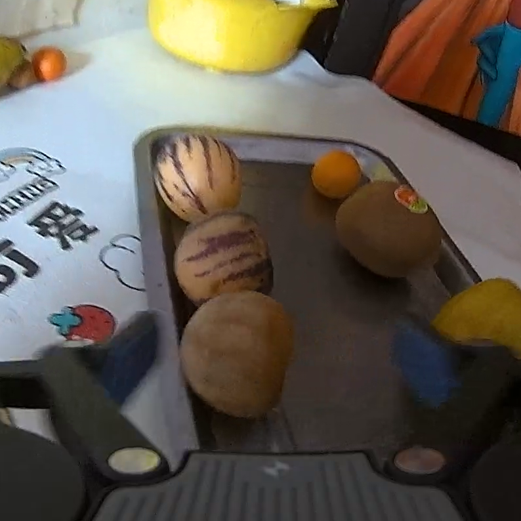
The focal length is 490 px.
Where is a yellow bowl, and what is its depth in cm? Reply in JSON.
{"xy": [212, 26], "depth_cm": 43.8}
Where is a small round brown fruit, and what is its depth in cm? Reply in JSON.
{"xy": [237, 343], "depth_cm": 17.1}
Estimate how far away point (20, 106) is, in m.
0.34
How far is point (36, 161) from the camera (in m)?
0.29
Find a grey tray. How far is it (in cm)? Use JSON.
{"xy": [343, 399], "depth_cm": 21.2}
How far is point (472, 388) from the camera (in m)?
0.08
